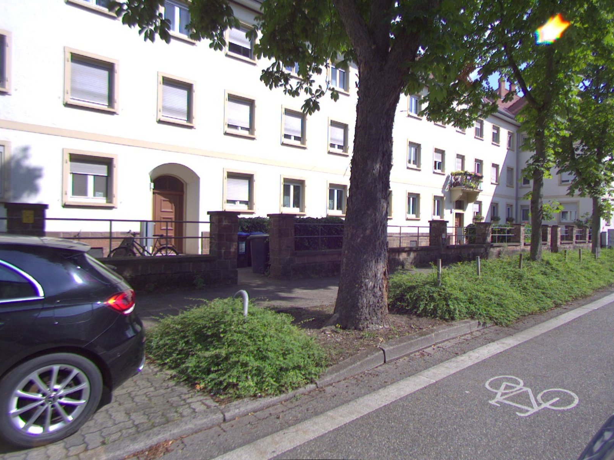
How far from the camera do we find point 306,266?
10.0 metres

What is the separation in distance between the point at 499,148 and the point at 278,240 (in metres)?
26.6

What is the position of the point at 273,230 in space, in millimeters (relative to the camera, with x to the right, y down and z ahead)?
(-869, 8, 9828)

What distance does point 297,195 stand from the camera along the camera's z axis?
18.0 meters

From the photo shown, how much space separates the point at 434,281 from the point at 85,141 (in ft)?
37.3

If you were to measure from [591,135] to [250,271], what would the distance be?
13.6m

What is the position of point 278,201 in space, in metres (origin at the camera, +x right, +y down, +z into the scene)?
(-1.26, -1.18, 16.75)

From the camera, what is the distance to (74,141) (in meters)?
12.0

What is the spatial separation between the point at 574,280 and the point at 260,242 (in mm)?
7888

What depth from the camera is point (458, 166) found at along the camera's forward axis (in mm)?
26237

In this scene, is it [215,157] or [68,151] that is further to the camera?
[215,157]

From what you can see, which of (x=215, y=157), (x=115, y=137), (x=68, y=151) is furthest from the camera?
(x=215, y=157)

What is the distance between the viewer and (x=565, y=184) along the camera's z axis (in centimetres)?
2955

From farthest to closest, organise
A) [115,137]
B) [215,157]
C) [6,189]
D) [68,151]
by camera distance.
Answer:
[215,157] → [115,137] → [68,151] → [6,189]

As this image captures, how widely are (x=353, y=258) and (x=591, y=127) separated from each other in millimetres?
12525

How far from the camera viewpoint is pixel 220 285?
8498mm

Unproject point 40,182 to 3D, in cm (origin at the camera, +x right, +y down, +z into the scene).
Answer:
(-788, -136, 1152)

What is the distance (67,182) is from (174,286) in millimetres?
6676

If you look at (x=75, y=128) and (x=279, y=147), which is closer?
(x=75, y=128)

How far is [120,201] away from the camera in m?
12.9

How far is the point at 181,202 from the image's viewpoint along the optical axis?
14848 mm

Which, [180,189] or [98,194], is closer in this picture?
[98,194]

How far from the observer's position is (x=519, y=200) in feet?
105
